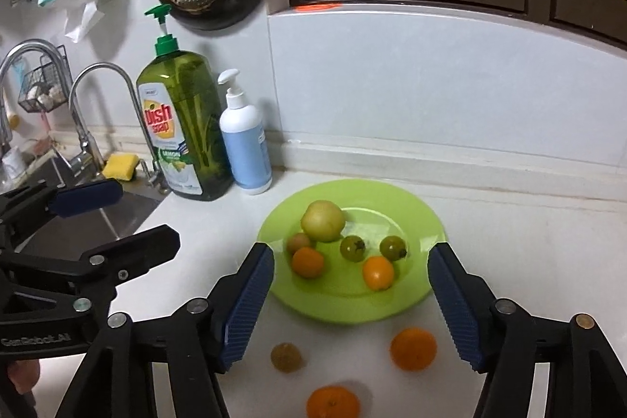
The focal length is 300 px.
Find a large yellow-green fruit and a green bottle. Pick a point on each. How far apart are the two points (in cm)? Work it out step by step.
Large yellow-green fruit: pixel (323, 221), depth: about 32.7 cm
Green bottle: pixel (177, 84), depth: about 32.0 cm
Difference across the image: about 25.2 cm
Depth difference = 32.7 - 32.0 = 0.7 cm
Distance = sqrt(difference across the image^2 + depth difference^2) = sqrt(25.2^2 + 0.7^2) = 25.2 cm
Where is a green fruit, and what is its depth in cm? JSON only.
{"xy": [353, 247], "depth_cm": 31.2}
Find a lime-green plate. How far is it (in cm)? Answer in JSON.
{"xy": [379, 210], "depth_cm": 38.9}
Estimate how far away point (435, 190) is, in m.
0.433
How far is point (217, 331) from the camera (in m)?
0.067
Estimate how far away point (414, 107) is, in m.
0.401
